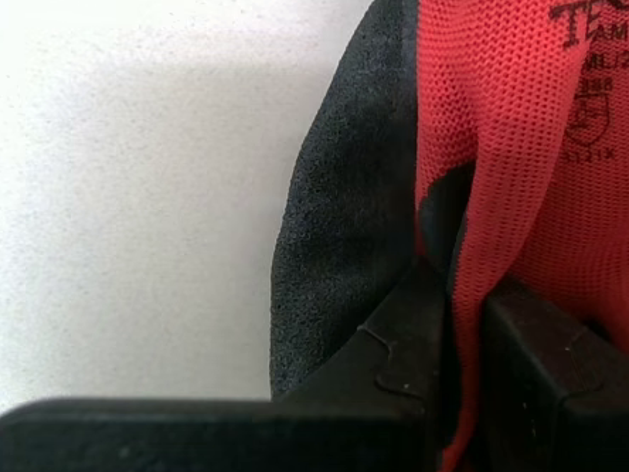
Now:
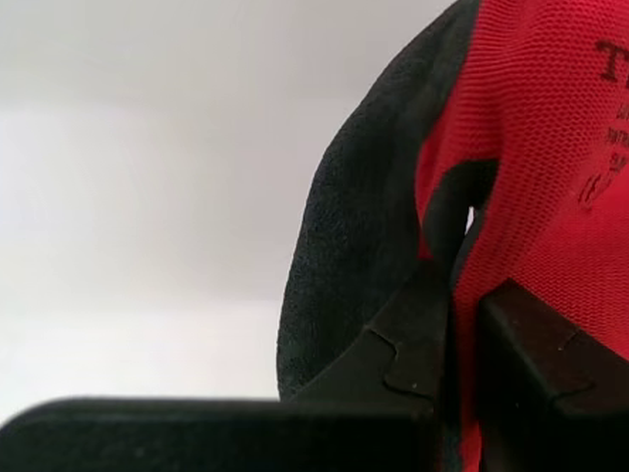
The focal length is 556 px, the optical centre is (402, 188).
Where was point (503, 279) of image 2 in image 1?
on the gripper
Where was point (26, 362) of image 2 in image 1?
out of view
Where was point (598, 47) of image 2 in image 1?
moved
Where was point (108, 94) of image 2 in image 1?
out of view
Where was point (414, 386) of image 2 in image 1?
on the gripper
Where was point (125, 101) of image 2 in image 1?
out of view
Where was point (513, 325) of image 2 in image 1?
on the gripper
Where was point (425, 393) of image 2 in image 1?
on the gripper
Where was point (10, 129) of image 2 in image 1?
out of view
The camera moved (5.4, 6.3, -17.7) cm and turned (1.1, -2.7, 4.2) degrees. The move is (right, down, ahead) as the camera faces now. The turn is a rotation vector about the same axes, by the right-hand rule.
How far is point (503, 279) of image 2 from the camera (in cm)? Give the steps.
Match in image 1: it moves with the camera, so can't triangulate
Depth by eye ≈ 9.1 cm
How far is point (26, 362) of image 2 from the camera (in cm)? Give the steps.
Match in image 1: out of view, so can't triangulate
Depth by eye ≈ 21.9 cm
